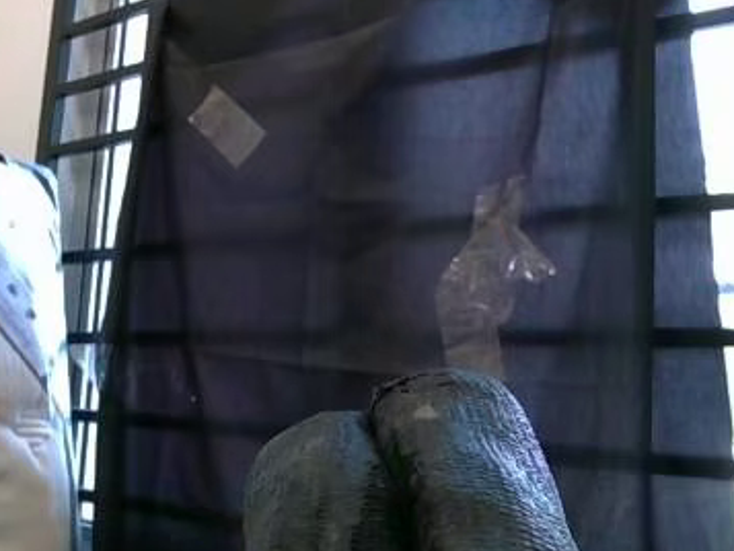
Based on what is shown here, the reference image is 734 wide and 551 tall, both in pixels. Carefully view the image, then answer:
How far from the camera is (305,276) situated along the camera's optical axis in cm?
87.7

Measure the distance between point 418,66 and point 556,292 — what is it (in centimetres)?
27.0

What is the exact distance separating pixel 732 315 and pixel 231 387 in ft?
1.641

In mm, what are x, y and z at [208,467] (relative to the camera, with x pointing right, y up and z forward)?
(-174, -210, 911)

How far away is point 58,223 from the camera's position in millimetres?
1042

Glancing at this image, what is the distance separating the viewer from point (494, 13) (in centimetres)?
82.1

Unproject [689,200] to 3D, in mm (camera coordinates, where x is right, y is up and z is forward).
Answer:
(270, 64, 721)

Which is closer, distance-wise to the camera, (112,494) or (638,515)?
(638,515)

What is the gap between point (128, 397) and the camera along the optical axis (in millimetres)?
1006

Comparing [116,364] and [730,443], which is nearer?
[730,443]

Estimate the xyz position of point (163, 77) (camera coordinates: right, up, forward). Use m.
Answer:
(-0.255, 0.248, 1.017)

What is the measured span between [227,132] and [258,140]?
47 millimetres

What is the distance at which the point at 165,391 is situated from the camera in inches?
38.37

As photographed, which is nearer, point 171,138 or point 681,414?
point 681,414

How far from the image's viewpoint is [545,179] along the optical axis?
30.43 inches

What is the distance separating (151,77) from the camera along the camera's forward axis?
1.019m

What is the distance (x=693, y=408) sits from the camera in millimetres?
696

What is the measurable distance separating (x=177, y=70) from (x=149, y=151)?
0.346 ft

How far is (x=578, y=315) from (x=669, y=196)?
12.8 cm

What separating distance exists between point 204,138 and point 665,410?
0.576 metres

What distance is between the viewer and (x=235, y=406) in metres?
0.908
